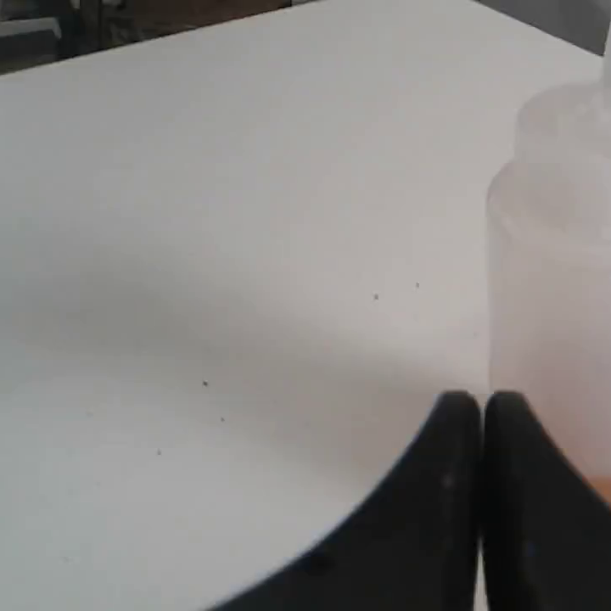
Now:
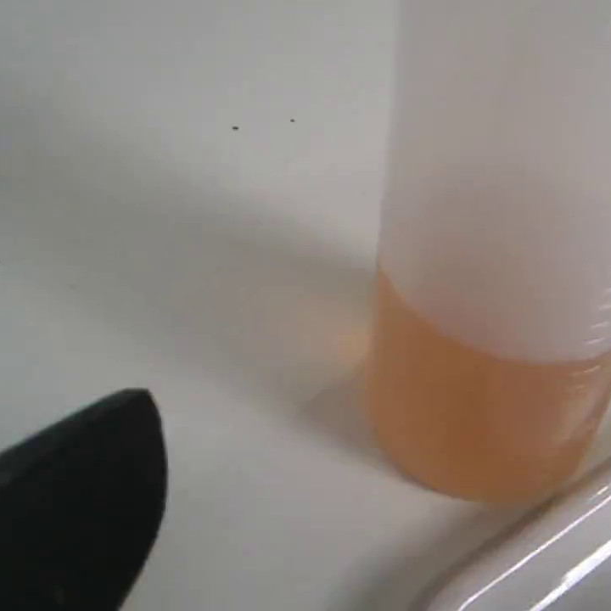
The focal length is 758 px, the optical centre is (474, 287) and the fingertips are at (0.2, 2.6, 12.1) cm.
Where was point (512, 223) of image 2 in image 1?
[574, 389]
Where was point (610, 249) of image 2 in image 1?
out of view
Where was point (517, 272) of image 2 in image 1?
[583, 419]
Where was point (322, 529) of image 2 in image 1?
out of view
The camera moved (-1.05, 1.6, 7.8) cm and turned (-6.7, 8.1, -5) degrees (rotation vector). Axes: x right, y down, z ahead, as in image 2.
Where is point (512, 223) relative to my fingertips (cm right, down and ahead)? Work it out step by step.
Same point in image 1: (574, 389)
Lens distortion: small
Corrected for the turn = (574, 389) rotated by (6.7, -8.1, 5) degrees = (461, 303)
Shift in y = 303 - 223 = 80 px
Pixels from centre = 303 - 287 = 16 px
Depth = (focal length · move down - pixels from centre · move ahead) / shift = (758 · 1.6 - 16 · 7.8) / 80 = (1212.8 - 124.8) / 80 = 1088 / 80 = 13.6 cm
Right of the camera = (x - centre x) · depth / focal length = (512 - 474) · 13.6 / 758 = 0.7 cm
Down from the camera = (y - centre y) · depth / focal length = (223 - 287) · 13.6 / 758 = -1.1 cm
Offset = (right, down, depth) - fingertips = (0.7, -1.1, 13.6) - (0.2, 2.6, 12.1) = (0.5, -3.7, 1.5) cm
Would the fingertips close on that exact spot? no
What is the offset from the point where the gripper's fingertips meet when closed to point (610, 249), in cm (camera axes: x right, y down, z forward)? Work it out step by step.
Same point in image 1: out of view, so can't triangulate
Estimated depth ≈ 13.9 cm
Right of the camera = (x - centre x) · depth / focal length = (610 - 474) · 13.9 / 758 = 2.5 cm
Down from the camera = (y - centre y) · depth / focal length = (249 - 287) · 13.9 / 758 = -0.7 cm
Offset = (right, down, depth) - fingertips = (2.5, -0.7, 13.9) - (0.2, 2.6, 12.1) = (2.3, -3.3, 1.8) cm
Would the fingertips close on that exact spot? no
